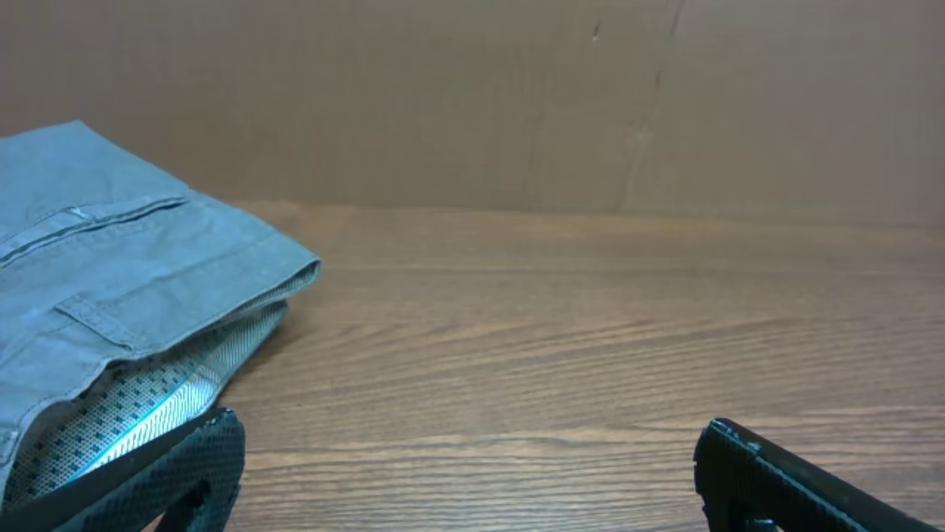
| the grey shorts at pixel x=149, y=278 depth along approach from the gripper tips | 7 inches |
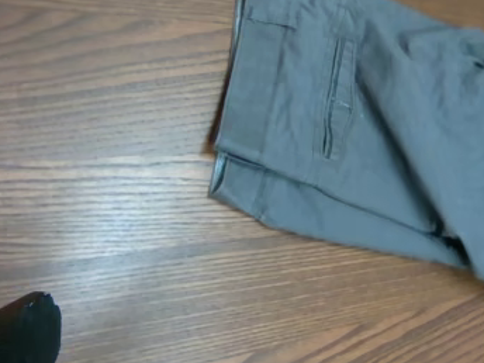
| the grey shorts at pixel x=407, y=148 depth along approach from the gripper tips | 14 inches |
